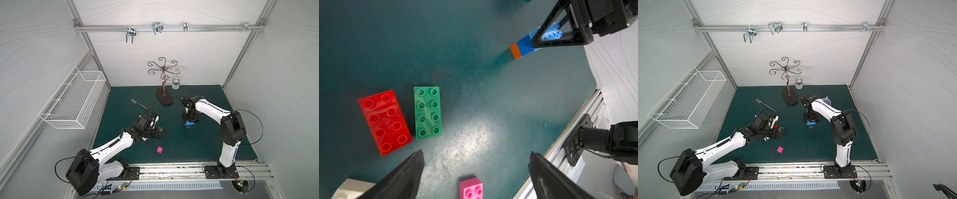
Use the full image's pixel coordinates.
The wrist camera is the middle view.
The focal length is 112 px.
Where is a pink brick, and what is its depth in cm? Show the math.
Location: (470, 188)
Edges: (460, 187), (482, 187)
Span in pixels = 482 - 460 = 22 px
Real span: about 3.4 cm
Depth = focal length * real span / span in pixels = 112 * 3.4 / 22 = 17.3 cm
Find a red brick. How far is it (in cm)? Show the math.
Location: (385, 122)
Edges: (375, 94), (396, 149)
Span in pixels = sqrt((396 - 375)^2 + (149 - 94)^2) = 59 px
Real span: about 6.2 cm
Depth = focal length * real span / span in pixels = 112 * 6.2 / 59 = 11.8 cm
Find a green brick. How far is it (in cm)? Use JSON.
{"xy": [427, 112], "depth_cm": 14.5}
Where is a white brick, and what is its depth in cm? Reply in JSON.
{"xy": [352, 188], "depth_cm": 11.2}
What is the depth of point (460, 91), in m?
0.189
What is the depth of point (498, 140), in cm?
21.5
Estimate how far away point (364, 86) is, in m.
0.133
